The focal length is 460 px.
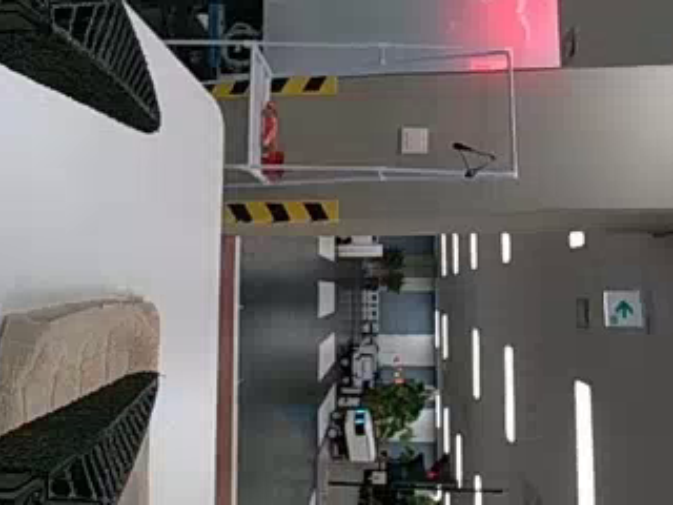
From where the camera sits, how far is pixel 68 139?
0.348m

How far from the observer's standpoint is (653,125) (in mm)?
2047

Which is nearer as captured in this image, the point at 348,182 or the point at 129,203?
the point at 129,203

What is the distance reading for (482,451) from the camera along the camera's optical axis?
8.279 meters

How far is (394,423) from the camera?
9.142 m

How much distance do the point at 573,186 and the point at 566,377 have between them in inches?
114.19

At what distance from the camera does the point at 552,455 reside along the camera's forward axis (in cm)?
471.3

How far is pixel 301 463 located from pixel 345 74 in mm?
4817

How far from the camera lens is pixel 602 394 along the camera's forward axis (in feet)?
11.622

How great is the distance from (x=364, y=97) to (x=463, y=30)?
2.614ft

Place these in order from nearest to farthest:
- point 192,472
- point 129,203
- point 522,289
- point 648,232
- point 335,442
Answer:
point 129,203 < point 192,472 < point 648,232 < point 522,289 < point 335,442

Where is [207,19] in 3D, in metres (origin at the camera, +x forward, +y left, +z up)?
(2.512, 0.715, 1.289)

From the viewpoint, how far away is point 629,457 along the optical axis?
10.328ft

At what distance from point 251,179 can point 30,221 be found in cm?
195.4

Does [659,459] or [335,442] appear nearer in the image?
[659,459]

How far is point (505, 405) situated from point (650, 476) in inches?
154.15

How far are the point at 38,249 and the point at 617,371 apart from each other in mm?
3869

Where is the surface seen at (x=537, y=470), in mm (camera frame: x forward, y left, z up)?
(5181, -2313, -2508)

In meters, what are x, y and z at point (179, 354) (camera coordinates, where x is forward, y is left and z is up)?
(0.514, 0.176, -0.115)

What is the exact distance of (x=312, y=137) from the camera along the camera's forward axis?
2.250 meters

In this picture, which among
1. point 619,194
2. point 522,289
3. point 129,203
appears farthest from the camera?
point 522,289

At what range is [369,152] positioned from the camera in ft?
7.250

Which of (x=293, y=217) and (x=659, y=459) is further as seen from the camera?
(x=659, y=459)
